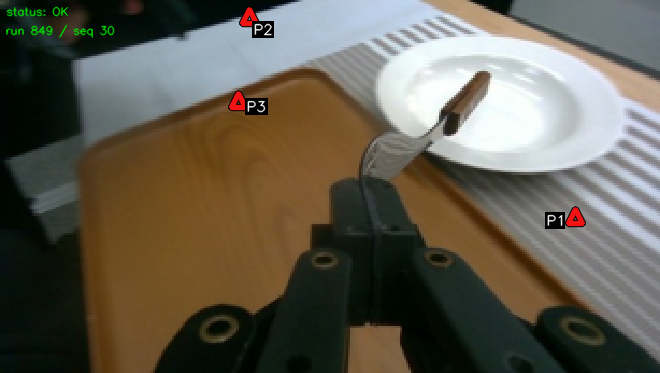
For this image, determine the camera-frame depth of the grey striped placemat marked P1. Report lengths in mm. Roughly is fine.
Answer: Approx. 253 mm.
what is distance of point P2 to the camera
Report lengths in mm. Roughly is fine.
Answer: Approx. 516 mm.
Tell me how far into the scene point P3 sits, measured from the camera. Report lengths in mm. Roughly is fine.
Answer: Approx. 375 mm.
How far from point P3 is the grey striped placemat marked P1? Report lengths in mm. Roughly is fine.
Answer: Approx. 332 mm.
